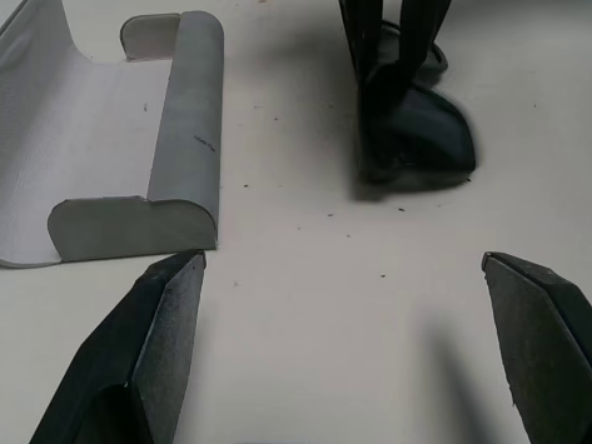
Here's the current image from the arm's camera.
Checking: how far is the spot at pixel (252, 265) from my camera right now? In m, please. about 0.170 m
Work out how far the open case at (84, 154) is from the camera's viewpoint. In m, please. about 0.218 m
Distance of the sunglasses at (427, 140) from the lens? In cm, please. about 19.2 cm
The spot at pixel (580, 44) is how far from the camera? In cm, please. about 26.9 cm
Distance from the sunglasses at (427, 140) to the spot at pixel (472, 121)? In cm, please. about 4.4 cm
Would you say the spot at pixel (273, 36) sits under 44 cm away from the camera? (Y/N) Y
